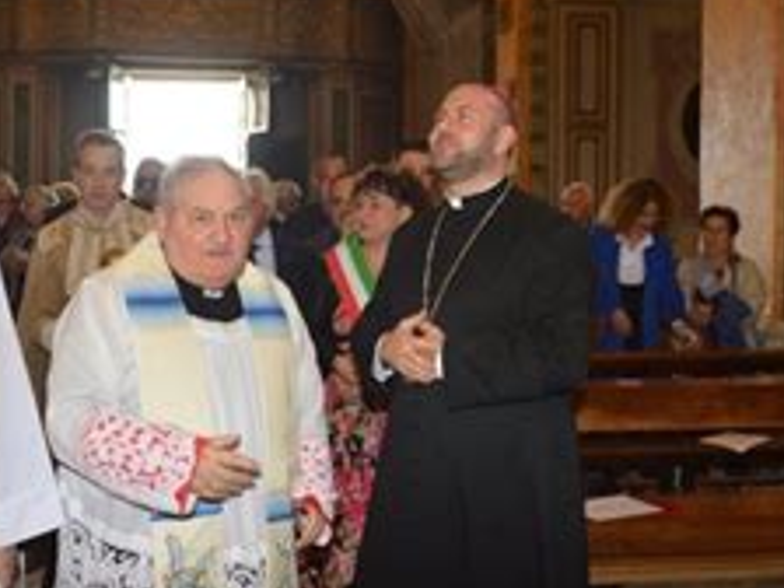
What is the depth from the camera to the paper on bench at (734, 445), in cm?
559.0
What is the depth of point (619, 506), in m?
4.762
